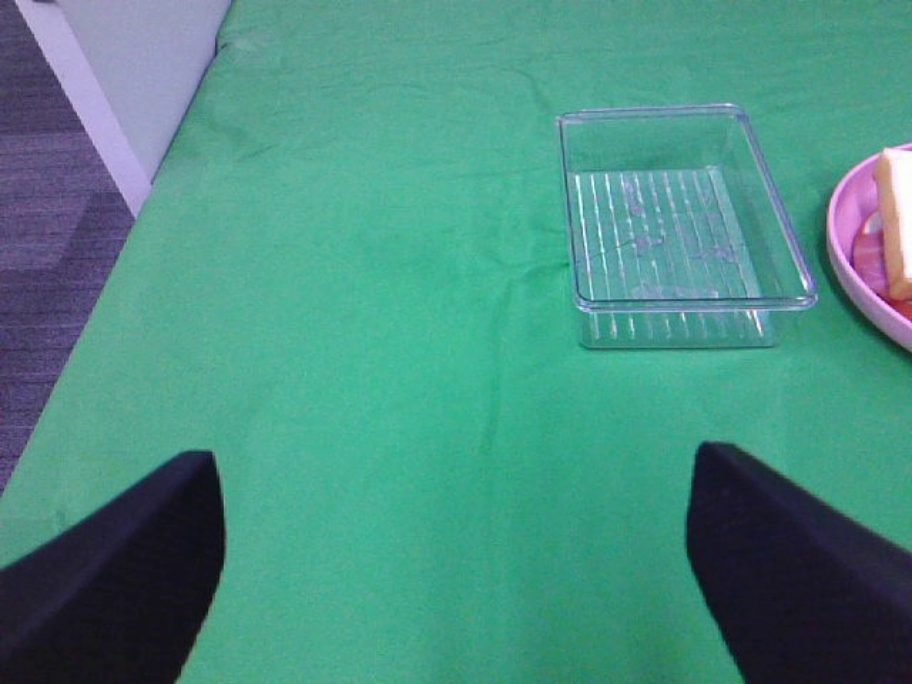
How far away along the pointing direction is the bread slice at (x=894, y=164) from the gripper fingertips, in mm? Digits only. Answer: 344
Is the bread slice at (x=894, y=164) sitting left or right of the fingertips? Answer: right
